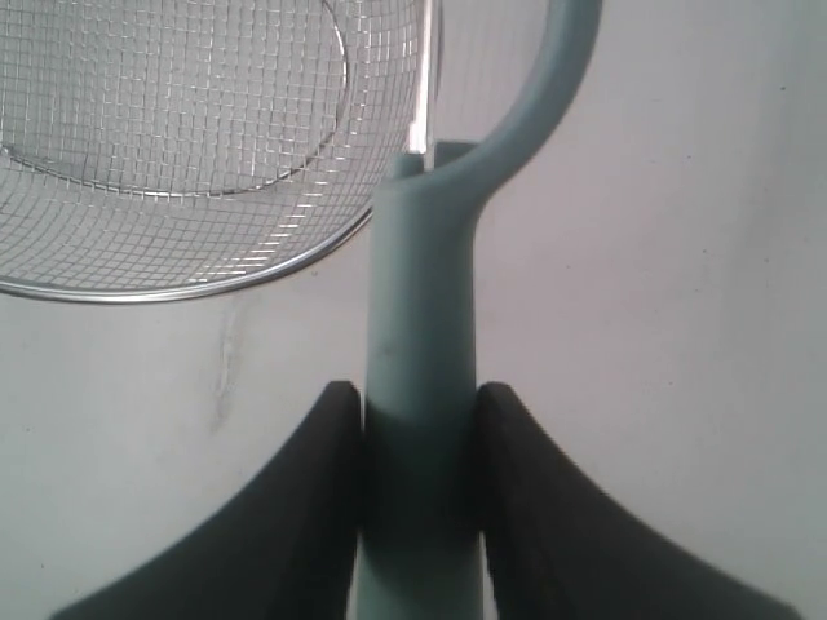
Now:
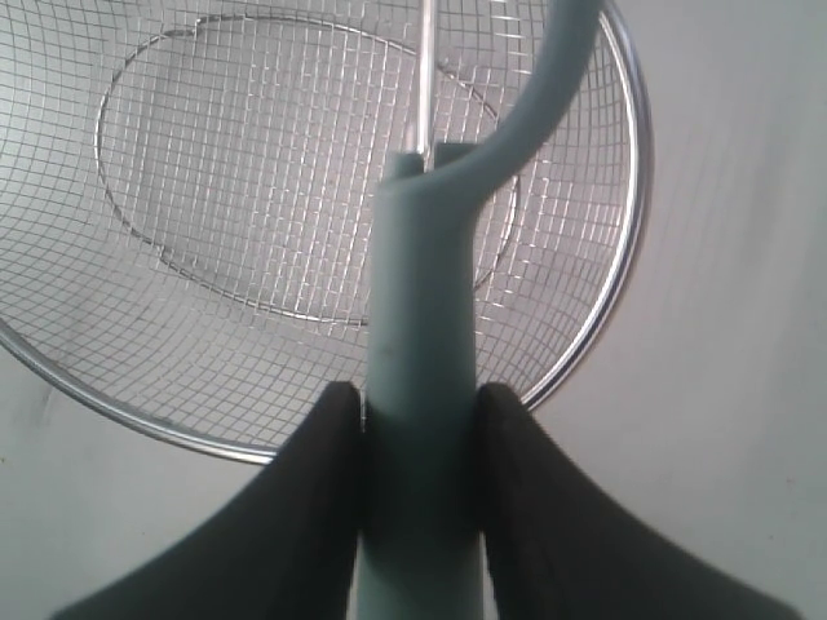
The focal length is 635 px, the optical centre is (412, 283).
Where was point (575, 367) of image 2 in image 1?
hidden
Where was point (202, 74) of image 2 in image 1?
out of view
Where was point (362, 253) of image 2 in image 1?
[215, 130]
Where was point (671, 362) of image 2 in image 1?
hidden
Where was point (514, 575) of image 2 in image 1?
on the gripper
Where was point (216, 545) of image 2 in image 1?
on the gripper
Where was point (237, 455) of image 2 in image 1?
[127, 293]
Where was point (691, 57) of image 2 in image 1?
out of view
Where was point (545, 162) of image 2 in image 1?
[363, 36]
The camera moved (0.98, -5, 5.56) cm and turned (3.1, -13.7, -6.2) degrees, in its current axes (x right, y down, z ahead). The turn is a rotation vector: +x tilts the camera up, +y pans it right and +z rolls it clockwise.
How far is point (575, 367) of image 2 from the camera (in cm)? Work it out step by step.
Match in image 1: hidden, so can't triangulate
Depth ≈ 19.2 cm
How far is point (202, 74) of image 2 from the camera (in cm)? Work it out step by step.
Match in image 1: out of view, so can't triangulate
Depth ≈ 29.9 cm
